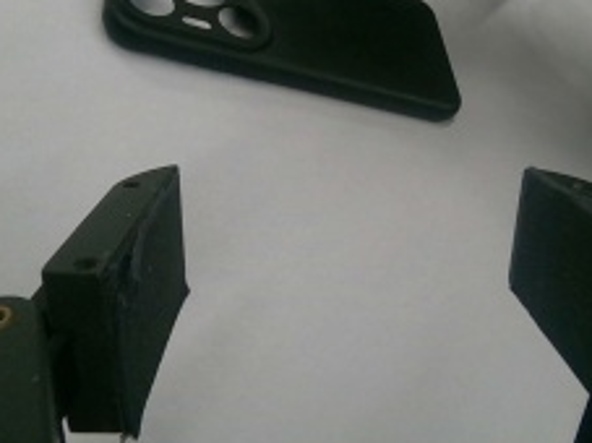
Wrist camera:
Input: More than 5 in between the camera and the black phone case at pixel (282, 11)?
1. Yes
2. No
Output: 1
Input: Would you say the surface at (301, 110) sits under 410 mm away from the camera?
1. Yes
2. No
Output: 1
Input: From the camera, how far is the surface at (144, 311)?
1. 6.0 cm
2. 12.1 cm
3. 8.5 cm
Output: 3
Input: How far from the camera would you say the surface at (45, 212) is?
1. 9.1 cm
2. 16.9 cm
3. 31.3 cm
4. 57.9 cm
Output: 2
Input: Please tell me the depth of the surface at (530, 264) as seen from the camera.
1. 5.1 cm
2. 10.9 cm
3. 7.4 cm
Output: 2
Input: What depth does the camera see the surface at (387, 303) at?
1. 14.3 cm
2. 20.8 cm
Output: 2
